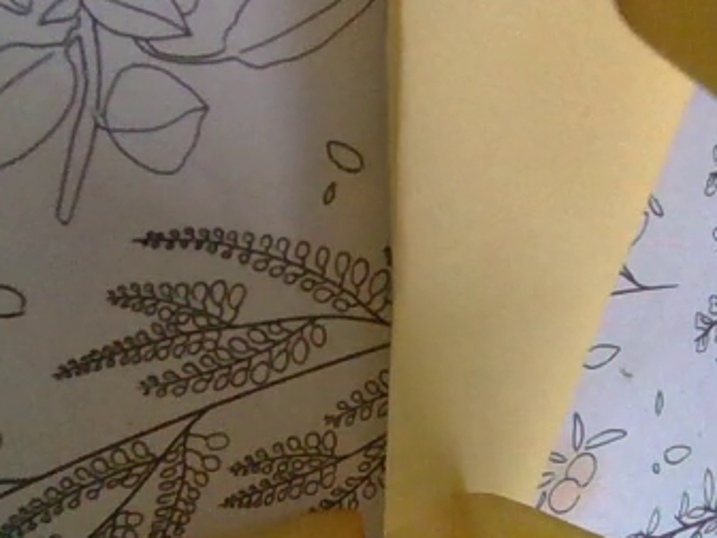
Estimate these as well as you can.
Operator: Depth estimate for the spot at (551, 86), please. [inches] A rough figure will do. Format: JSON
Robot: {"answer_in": 3}
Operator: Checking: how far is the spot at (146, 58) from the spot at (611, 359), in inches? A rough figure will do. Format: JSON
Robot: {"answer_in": 3}
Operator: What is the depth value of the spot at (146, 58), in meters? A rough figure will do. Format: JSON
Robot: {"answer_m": 0.07}
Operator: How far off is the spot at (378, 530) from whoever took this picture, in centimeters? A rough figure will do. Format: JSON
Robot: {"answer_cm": 10}
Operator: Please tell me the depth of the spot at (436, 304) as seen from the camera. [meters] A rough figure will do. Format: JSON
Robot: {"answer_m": 0.09}
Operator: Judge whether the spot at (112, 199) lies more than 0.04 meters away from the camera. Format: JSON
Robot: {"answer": true}
